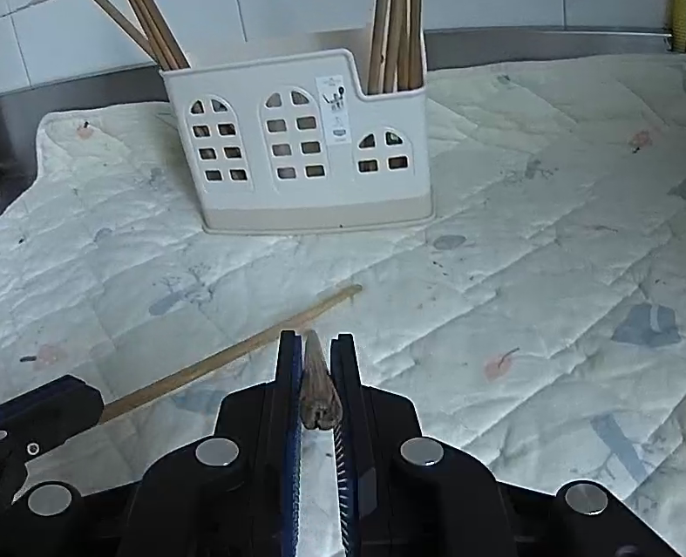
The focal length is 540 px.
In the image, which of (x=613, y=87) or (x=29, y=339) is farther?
(x=613, y=87)

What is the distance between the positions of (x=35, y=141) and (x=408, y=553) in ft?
2.429

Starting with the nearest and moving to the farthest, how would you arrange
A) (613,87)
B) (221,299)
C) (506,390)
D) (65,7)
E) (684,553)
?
1. (684,553)
2. (506,390)
3. (221,299)
4. (613,87)
5. (65,7)

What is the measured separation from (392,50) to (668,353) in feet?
0.820

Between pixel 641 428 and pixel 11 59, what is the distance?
786 mm

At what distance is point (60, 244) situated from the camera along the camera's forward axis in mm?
460

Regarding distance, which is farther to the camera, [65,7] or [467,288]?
[65,7]

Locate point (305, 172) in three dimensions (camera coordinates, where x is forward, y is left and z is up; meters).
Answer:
(0.394, 0.028, 0.079)

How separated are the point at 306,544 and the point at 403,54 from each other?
0.952 ft

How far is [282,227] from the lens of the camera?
0.426m

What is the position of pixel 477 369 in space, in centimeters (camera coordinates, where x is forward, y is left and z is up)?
(28.6, -7.4, -5.1)

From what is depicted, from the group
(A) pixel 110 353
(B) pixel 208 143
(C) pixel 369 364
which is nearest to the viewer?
(C) pixel 369 364

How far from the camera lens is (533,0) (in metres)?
0.443

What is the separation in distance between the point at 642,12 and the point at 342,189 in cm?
35.5

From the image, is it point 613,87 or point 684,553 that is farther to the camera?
point 613,87

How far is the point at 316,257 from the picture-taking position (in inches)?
15.49

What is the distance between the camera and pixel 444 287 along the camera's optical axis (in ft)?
1.138

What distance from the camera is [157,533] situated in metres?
0.064

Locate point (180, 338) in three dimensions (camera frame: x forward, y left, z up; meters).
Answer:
(0.337, 0.104, -0.040)

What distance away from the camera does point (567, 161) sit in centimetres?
45.8

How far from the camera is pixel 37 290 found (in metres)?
0.399

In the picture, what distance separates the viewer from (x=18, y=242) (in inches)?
18.64
